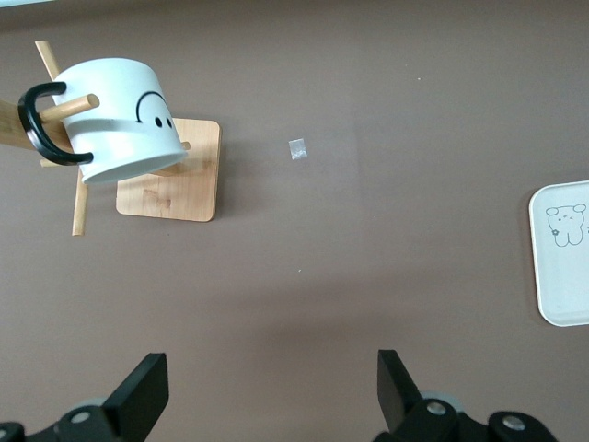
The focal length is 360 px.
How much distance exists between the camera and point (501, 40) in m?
0.542

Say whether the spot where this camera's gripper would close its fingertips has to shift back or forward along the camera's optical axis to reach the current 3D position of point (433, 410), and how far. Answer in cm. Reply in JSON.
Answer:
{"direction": "back", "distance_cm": 6.1}

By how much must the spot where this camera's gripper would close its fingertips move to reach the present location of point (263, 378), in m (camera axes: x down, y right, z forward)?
(0.189, -0.045, 0.419)

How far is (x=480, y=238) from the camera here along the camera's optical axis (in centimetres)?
55.5

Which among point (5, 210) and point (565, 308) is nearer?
point (565, 308)

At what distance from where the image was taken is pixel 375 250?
0.565 meters

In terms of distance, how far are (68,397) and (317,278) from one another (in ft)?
1.546

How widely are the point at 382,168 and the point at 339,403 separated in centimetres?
38.5

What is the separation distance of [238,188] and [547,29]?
0.530 metres

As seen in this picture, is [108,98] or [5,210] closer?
[108,98]

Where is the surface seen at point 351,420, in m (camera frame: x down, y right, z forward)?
(0.319, 0.088, 0.578)

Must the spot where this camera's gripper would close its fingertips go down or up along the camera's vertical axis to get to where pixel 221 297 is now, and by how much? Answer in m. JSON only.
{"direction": "down", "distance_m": 0.056}

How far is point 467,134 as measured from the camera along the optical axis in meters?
0.550

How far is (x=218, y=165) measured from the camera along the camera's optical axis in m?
0.572

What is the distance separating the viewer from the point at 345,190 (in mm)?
563

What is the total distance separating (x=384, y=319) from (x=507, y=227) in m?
0.239

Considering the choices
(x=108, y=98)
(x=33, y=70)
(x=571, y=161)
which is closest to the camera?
(x=108, y=98)

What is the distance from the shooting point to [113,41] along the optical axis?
0.573m

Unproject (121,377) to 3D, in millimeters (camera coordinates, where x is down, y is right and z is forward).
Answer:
(256, -296, 596)

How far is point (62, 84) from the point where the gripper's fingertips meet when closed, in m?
0.253

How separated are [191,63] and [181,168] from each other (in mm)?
169

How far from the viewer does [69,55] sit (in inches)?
22.75

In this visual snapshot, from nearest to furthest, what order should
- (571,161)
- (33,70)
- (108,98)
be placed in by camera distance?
(108,98) → (571,161) → (33,70)

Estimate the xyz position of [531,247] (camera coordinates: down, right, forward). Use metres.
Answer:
(0.035, 0.365, 0.552)

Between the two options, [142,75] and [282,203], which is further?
[282,203]

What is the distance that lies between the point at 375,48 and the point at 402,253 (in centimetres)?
32.3

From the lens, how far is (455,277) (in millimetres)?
560
